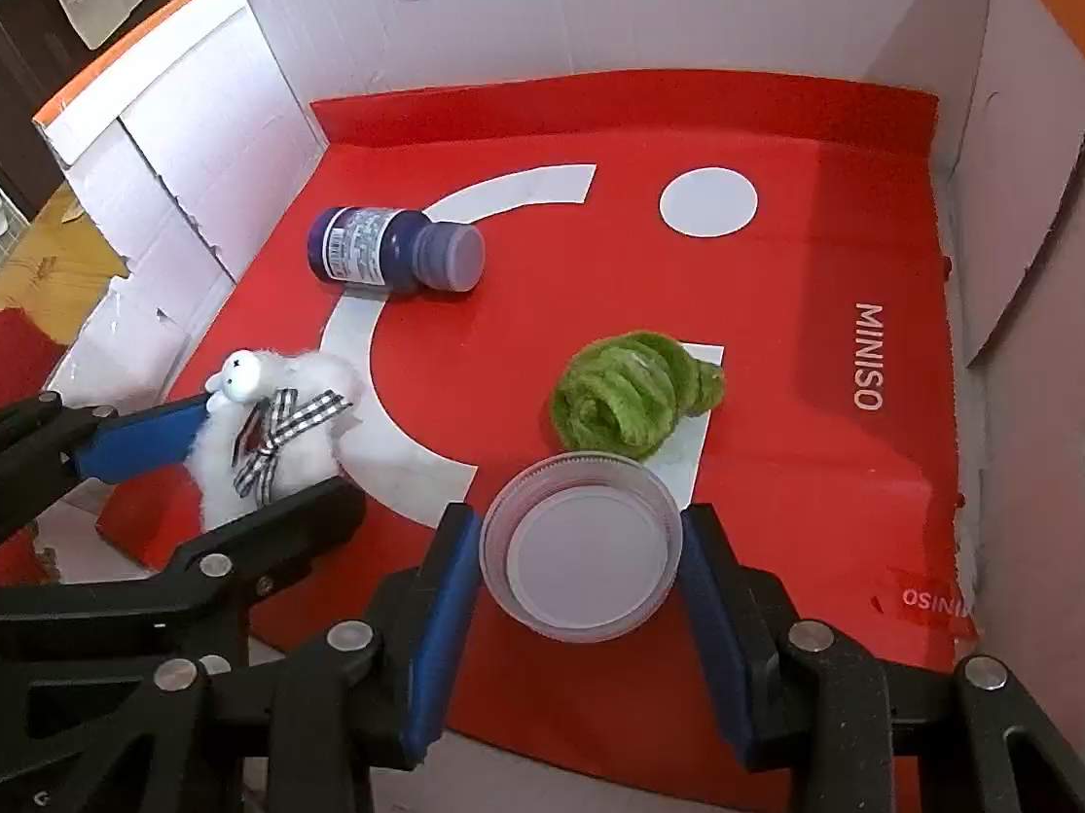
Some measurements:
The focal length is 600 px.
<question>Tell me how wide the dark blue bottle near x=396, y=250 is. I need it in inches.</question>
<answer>1.0 inches.</answer>
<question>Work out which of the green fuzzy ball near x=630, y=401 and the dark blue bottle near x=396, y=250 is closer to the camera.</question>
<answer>The green fuzzy ball.</answer>
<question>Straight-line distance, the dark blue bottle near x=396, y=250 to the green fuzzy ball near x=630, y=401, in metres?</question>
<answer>0.092 metres.</answer>
